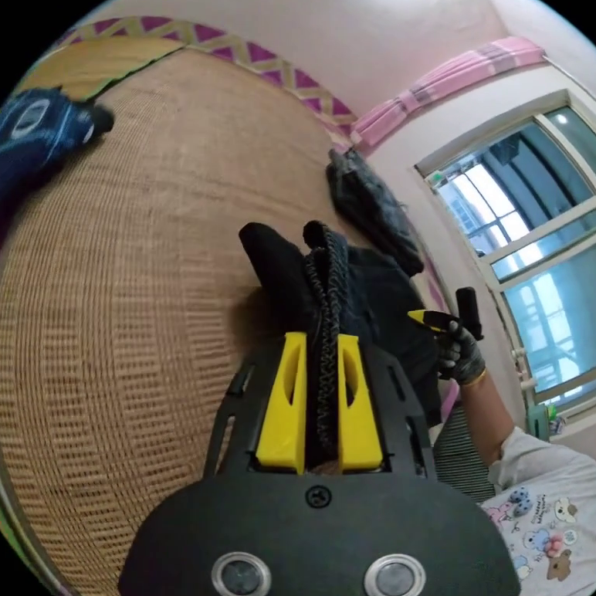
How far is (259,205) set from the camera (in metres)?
0.31

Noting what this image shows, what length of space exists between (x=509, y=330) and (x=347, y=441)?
141.0 centimetres

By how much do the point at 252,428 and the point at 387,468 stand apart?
0.05 m

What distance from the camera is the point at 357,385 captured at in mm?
80

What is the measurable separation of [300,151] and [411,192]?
1.07 m

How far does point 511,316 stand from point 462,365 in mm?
1095

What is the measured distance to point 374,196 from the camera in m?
0.44

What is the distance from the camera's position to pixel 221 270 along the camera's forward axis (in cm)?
22.6

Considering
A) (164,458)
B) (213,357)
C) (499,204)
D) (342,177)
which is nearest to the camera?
(164,458)

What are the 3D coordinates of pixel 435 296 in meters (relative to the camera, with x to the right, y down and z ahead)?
(0.626, -0.022, 0.869)

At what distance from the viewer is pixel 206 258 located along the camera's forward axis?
220 millimetres

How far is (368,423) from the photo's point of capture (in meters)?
0.06

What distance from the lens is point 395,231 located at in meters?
0.51

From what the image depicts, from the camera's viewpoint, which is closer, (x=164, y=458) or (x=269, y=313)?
(x=164, y=458)

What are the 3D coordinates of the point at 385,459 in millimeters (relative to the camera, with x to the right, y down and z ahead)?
(26, 50, 51)

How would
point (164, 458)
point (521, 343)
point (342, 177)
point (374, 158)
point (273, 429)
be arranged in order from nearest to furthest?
point (273, 429) < point (164, 458) < point (342, 177) < point (521, 343) < point (374, 158)

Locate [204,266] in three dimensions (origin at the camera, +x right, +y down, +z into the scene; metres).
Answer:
(-0.095, -0.033, 0.214)

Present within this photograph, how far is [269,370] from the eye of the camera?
9.1cm

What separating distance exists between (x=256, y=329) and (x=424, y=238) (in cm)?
131.0

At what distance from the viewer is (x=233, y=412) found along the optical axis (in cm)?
7.3

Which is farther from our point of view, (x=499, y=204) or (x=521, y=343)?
(x=499, y=204)

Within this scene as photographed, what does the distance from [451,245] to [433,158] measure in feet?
2.26

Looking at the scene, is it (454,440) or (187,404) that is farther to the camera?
(454,440)
